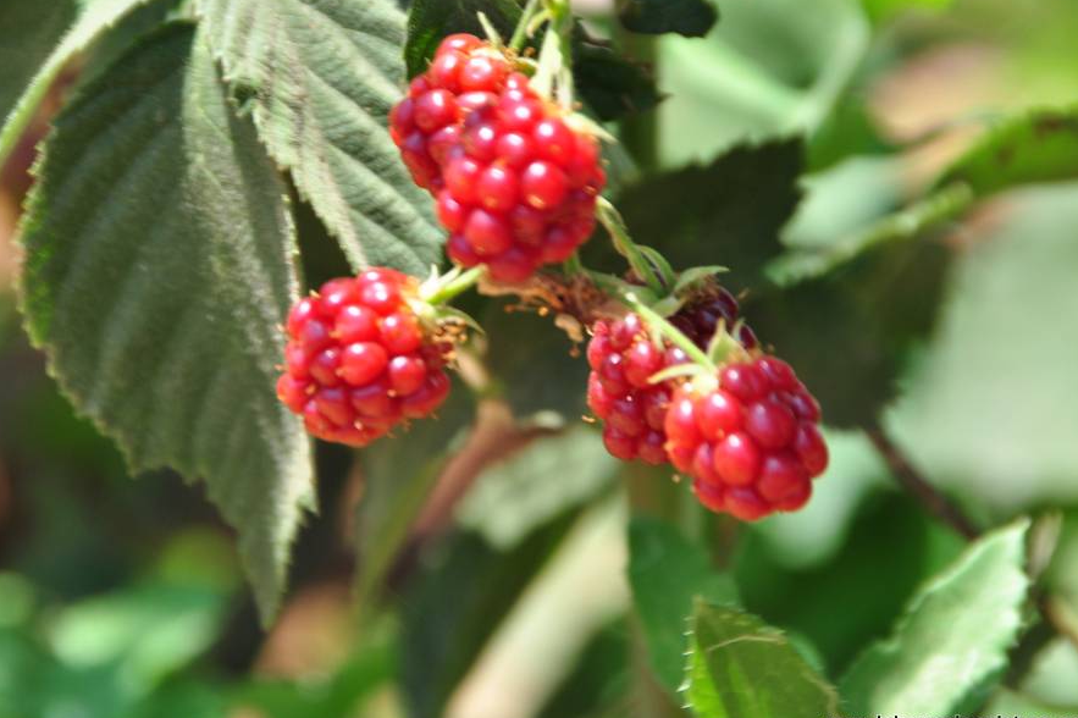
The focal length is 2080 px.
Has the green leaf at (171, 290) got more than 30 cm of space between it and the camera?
No.
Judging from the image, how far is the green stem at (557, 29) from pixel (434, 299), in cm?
About 2.9 cm.
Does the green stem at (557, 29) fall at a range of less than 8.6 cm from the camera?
No.
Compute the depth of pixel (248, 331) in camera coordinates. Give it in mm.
About 220 mm.
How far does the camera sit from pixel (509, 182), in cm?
About 18.8 cm.
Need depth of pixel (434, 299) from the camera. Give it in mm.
About 205 mm.
